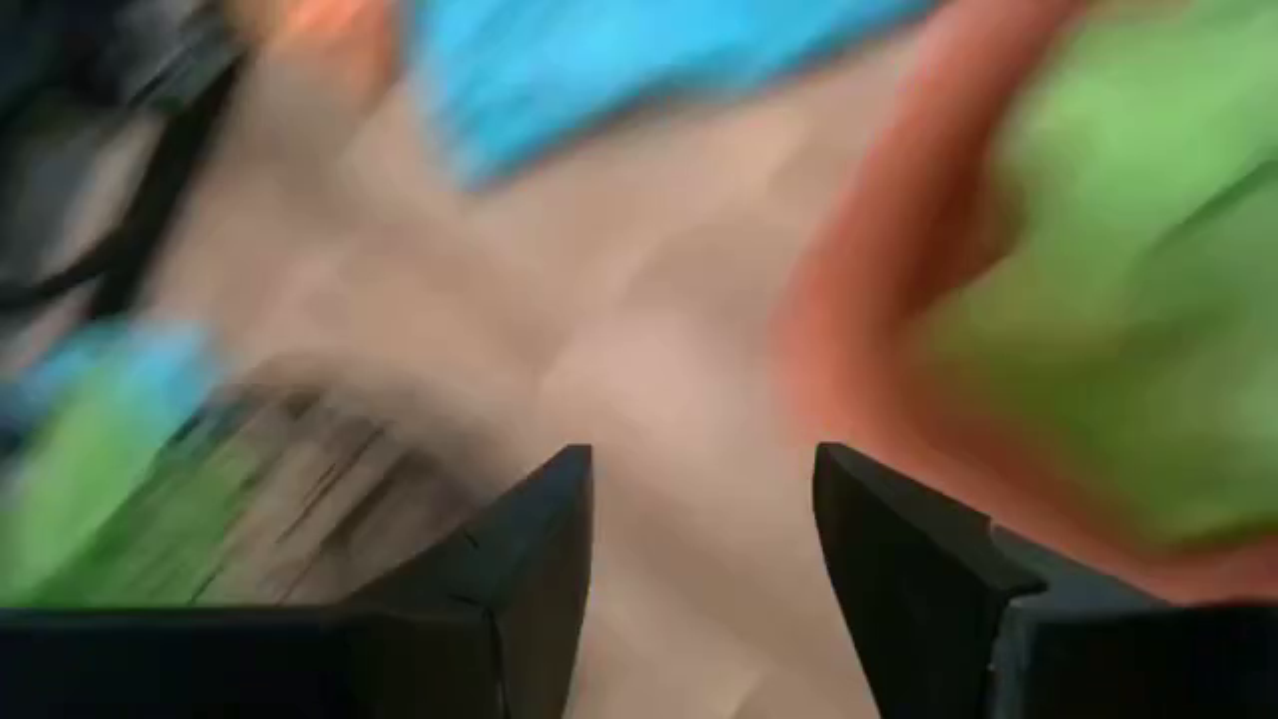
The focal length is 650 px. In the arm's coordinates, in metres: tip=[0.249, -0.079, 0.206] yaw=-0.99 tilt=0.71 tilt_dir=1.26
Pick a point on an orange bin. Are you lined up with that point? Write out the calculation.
Orange bin: pixel (857, 302)
Spot straight below the gripper: (900, 472)
Error right in the image ≈ -0.016 m
Error up in the image ≈ 0.082 m
Image right, in the arm's axes = (cos(yaw), sin(yaw)) = (cos(-0.99), sin(-0.99)) = (0.549, -0.836)
Image up, in the arm's axes = (-sin(yaw), cos(yaw)) = (0.836, 0.549)
Move = error right × image right + error up × image up = -0.016 × (0.549, -0.836) + 0.082 × (0.836, 0.549) = (0.060, 0.058) m
New position = tip + move = (0.249, -0.079) + (0.060, 0.058) = (0.309, -0.021) m
Distance to move = √(0.060² + 0.058²) = 0.083 m
Lined up (within 0.02 m)? 0.083 ≥ 0.02, so no
